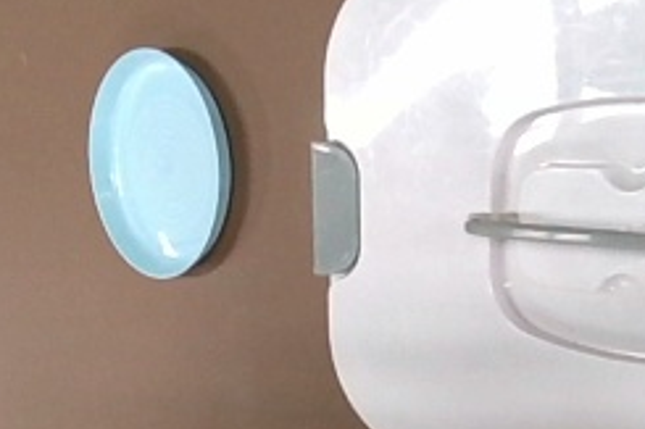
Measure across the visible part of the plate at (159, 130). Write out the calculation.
Real size ≈ 17.9 cm
Edges: (160, 51), (160, 277)
Size in the image = 277 − 51 = 226 px
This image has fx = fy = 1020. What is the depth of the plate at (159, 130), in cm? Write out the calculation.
Depth = focal length × real size ÷ size in the image = 1020 × 17.9 ÷ 226 = 80.8 cm
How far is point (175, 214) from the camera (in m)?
0.817
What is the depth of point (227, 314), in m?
0.814
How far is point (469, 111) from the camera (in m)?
0.425
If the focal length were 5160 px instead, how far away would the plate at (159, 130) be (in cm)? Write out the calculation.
Depth = focal length × real size ÷ size in the image = 5160 × 17.9 ÷ 226 = 408.7 cm
